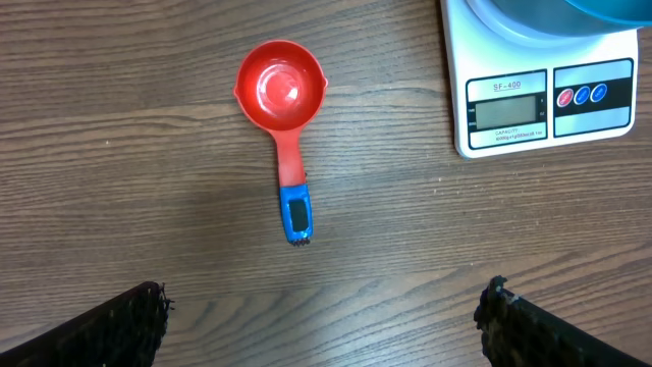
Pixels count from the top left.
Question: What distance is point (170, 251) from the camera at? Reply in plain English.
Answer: Somewhere near 270 mm.

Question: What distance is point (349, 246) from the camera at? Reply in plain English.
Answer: Somewhere near 280 mm.

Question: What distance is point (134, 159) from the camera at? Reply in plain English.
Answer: Somewhere near 263 mm.

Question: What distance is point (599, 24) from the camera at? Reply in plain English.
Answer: Somewhere near 186 mm.

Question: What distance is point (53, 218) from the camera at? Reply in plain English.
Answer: Somewhere near 262 mm.

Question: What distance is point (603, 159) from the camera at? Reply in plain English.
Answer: Somewhere near 292 mm.

